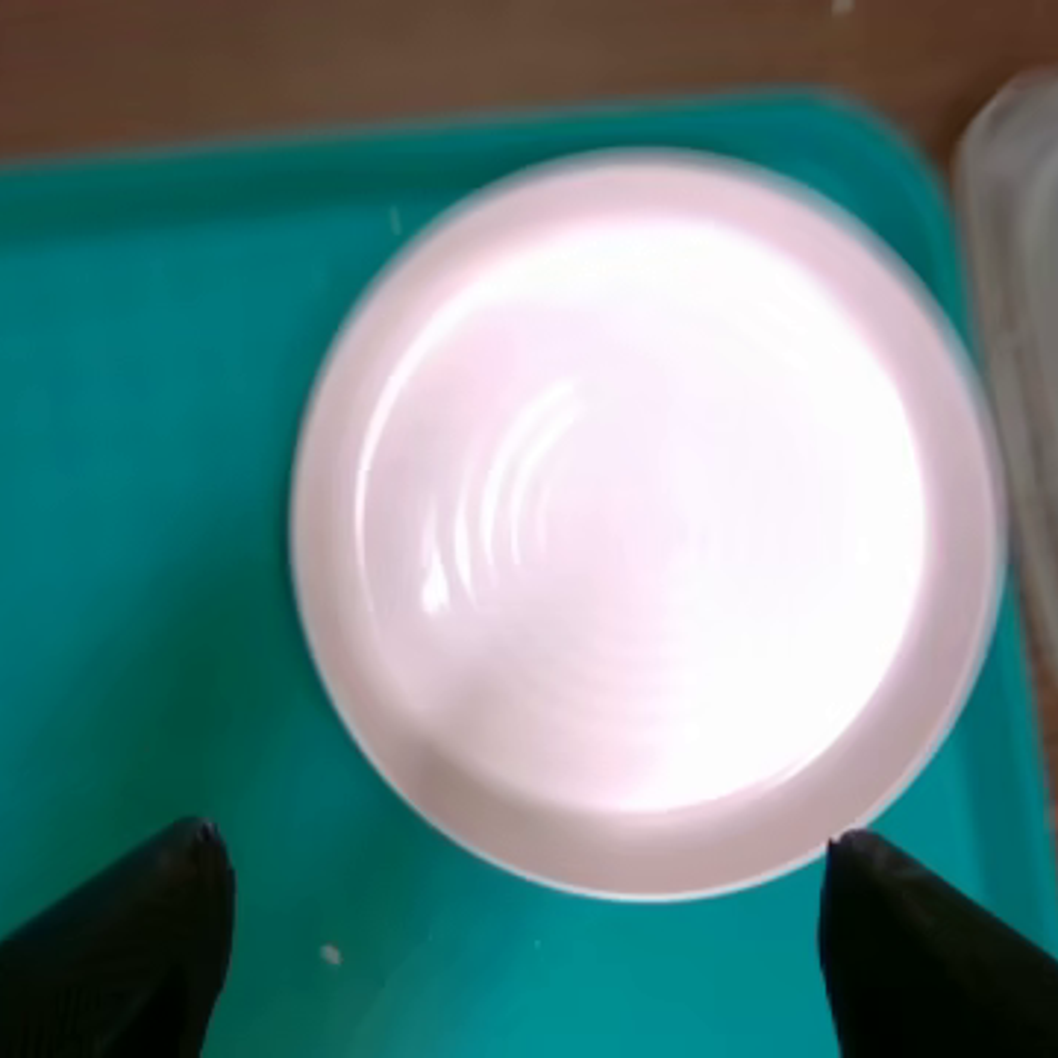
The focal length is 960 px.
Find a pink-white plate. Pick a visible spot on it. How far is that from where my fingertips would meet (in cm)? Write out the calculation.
Where the fingertips would meet: pixel (519, 869), depth ≈ 9.5 cm
Pink-white plate: pixel (648, 504), depth ≈ 25.5 cm
Ahead = object depth - fingertip depth = 25.5 - 9.5 = 16.0 cm
Right of the fingertips ≈ 3.2 cm
Down from the fingertips ≈ -4.1 cm
Total distance = sqrt(ahead^2 + right^2 + down^2) = sqrt(16.0^2 + 3.2^2 + (-4.1)^2) = 16.8 cm
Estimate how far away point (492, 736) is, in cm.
24.3
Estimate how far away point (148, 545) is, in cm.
23.6
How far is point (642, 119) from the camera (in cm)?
25.1
